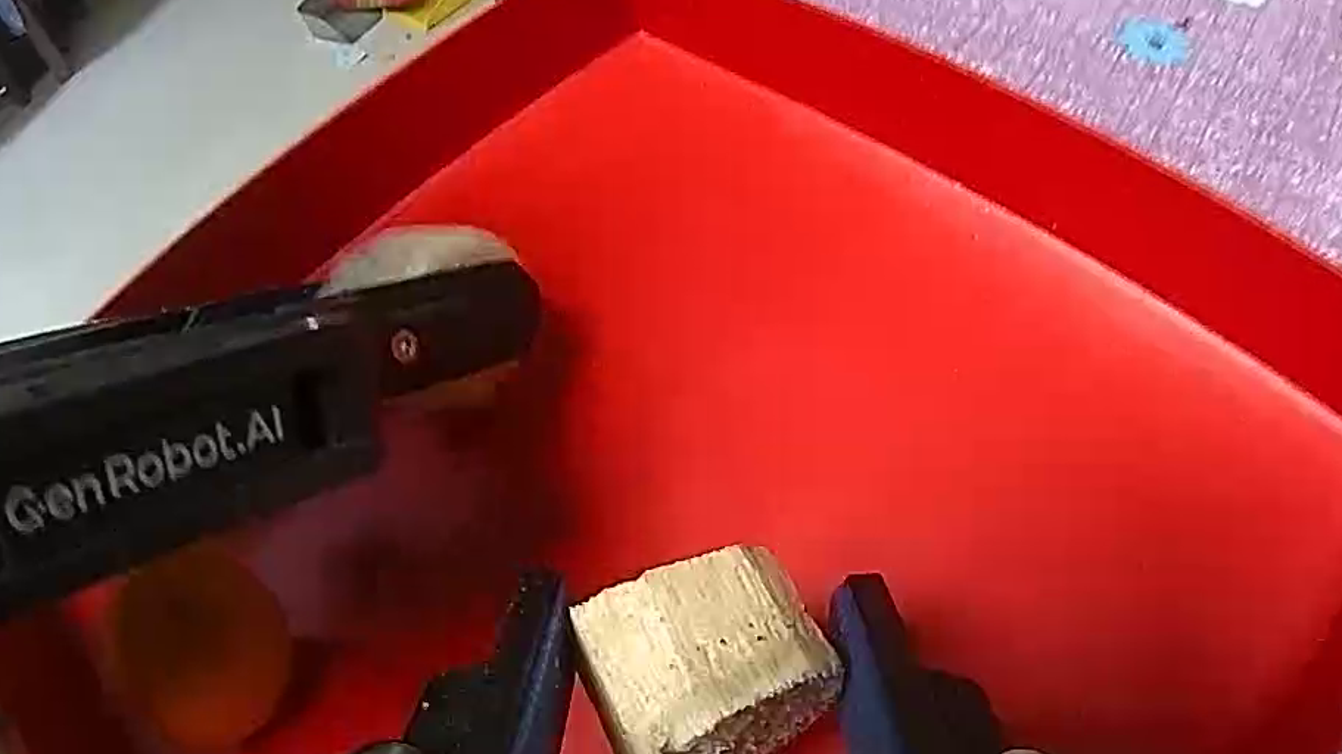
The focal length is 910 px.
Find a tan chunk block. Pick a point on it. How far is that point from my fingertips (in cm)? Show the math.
Where the fingertips would meet: pixel (700, 610), depth ≈ 12.9 cm
Tan chunk block: pixel (710, 664), depth ≈ 10.2 cm
Ahead = object depth - fingertip depth = 10.2 - 12.9 = -2.7 cm
Right of the fingertips ≈ 0.1 cm
Down from the fingertips ≈ -0.1 cm
Total distance = √(ahead² + right² + down²) = √((-2.7)² + 0.1² + (-0.1)²) = 2.7 cm
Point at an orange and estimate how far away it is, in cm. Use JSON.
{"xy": [195, 631], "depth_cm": 13.3}
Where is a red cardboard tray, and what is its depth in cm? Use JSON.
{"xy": [866, 311], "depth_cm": 17.8}
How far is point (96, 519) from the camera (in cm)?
6.9
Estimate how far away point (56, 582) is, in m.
0.066
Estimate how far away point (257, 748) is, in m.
0.147
